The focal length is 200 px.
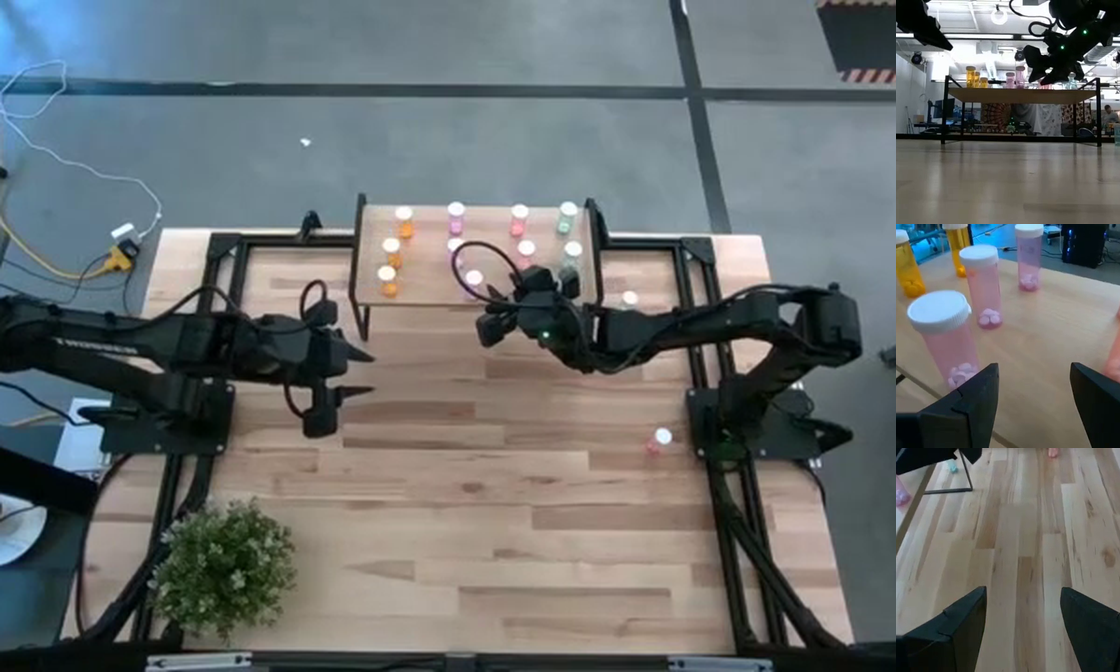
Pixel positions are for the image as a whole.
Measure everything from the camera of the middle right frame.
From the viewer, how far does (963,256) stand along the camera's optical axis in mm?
134

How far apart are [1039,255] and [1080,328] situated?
0.085 meters

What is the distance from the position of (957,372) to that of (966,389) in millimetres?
44

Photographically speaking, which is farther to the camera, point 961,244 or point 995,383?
point 961,244

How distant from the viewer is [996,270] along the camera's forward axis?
0.147m

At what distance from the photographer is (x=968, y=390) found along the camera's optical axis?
0.242ft

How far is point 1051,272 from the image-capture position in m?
0.244

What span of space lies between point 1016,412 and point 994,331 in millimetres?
73

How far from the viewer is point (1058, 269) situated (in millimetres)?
2399

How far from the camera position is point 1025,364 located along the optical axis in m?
0.142

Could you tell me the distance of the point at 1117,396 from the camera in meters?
0.066

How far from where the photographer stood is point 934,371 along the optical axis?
14.3 cm

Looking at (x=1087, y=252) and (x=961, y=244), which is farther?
(x=1087, y=252)

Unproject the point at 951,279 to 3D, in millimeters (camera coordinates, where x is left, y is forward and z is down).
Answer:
(68, 247, -69)

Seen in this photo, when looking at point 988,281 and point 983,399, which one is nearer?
point 983,399

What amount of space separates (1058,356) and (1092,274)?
2.397 m

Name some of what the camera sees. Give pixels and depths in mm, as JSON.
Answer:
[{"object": "bottles", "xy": [945, 336], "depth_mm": 93}]

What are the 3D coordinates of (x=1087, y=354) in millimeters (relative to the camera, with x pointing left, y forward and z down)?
(-59, 144, 13)
